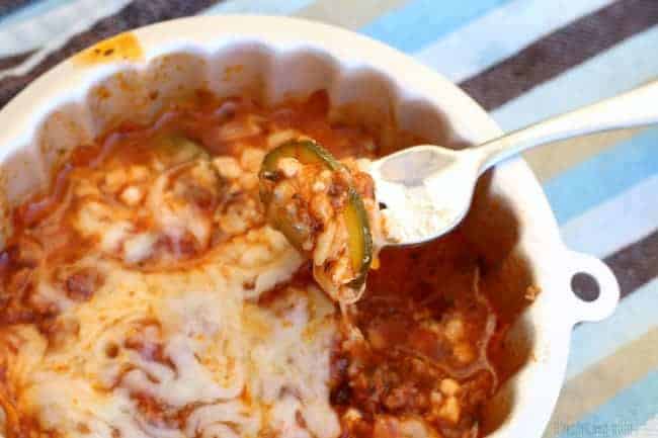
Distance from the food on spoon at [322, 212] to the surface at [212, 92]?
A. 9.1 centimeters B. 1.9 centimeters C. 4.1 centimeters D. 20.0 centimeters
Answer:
A
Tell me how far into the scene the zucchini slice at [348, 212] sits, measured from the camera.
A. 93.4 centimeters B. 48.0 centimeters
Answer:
B
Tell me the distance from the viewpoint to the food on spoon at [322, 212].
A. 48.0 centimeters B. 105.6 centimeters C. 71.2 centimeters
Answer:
A
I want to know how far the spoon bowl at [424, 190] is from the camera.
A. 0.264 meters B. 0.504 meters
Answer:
B
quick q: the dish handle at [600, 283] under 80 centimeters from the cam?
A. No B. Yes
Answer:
B
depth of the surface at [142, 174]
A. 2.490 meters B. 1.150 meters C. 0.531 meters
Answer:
C
